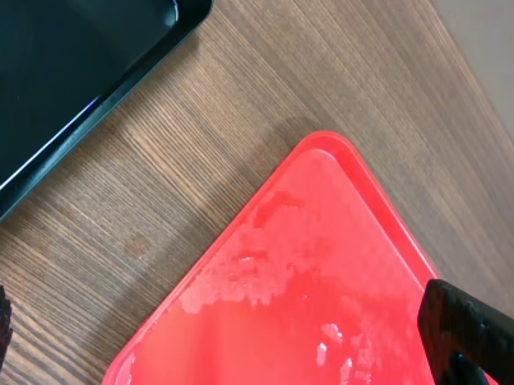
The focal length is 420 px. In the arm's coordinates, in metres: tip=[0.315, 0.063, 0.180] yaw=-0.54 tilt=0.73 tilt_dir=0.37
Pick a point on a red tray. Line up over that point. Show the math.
Red tray: pixel (287, 310)
Spot straight below the gripper: (63, 233)
Offset right in the picture ≈ 0.180 m
Offset up in the picture ≈ -0.069 m
Picture right, in the arm's axes = (cos(yaw), sin(yaw)) = (cos(-0.54), sin(-0.54)) = (0.858, -0.514)
Picture up, in the arm's axes = (-sin(yaw), cos(yaw)) = (0.514, 0.858)
Move = offset right × picture right + offset up × picture up = 0.180 × (0.858, -0.514) + (-0.069) × (0.514, 0.858) = (0.119, -0.152) m
Target = tip + move = (0.315, 0.063) + (0.119, -0.152) = (0.434, -0.089) m
Length of the move = √(0.119² + (-0.152)²) = 0.193 m
Lined up before moving (within 0.02 m)? 0.193 ≥ 0.02, so no
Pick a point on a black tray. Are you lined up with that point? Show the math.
Black tray: pixel (78, 0)
Spot straight below the gripper: (63, 233)
Offset right in the picture ≈ 0.001 m
Offset up in the picture ≈ 0.154 m
Picture right, in the arm's axes = (cos(yaw), sin(yaw)) = (cos(-0.54), sin(-0.54)) = (0.858, -0.514)
Picture up, in the arm's axes = (-sin(yaw), cos(yaw)) = (0.514, 0.858)
Move = offset right × picture right + offset up × picture up = 0.001 × (0.858, -0.514) + 0.154 × (0.514, 0.858) = (0.080, 0.132) m
Target = tip + move = (0.315, 0.063) + (0.080, 0.132) = (0.395, 0.195) m
Length of the move = √(0.080² + 0.132²) = 0.154 m
Lined up (within 0.02 m)? 0.154 ≥ 0.02, so no
